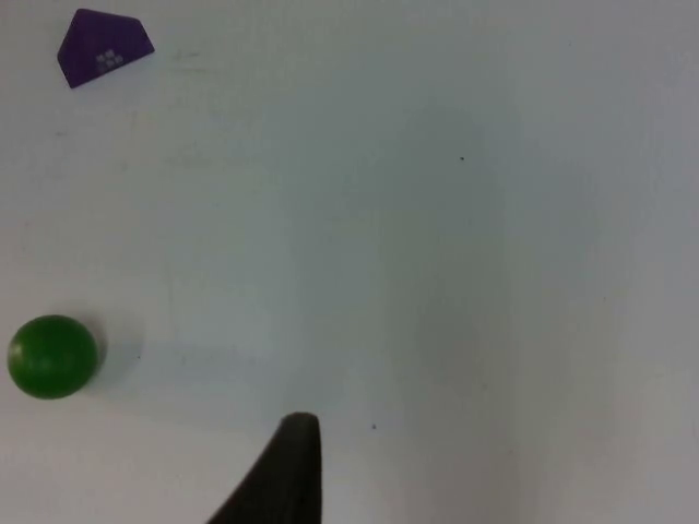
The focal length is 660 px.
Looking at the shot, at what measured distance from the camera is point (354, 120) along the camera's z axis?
0.425 m

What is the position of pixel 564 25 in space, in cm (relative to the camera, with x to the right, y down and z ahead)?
(14.1, -16.8, 44.0)

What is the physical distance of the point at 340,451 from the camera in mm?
363

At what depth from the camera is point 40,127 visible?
431 millimetres

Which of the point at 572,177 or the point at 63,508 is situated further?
the point at 572,177

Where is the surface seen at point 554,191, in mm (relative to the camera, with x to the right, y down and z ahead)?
(125, -54, 405)

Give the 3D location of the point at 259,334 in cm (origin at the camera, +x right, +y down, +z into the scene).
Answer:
(-5.1, 3.1, 38.4)

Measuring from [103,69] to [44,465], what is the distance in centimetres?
24.9

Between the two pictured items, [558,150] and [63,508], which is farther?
[558,150]

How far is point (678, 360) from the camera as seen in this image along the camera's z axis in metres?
0.372

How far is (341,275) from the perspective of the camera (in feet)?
1.291

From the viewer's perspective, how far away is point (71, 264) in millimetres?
402

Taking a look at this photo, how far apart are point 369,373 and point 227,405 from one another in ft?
0.267

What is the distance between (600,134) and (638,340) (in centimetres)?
13.0

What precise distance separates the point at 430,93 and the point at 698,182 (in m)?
0.171

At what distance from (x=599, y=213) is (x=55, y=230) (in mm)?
328

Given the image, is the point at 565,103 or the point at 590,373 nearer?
the point at 590,373

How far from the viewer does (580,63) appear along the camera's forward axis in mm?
432

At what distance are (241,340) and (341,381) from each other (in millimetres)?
62

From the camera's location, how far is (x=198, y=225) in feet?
1.335

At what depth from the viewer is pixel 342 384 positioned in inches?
14.71
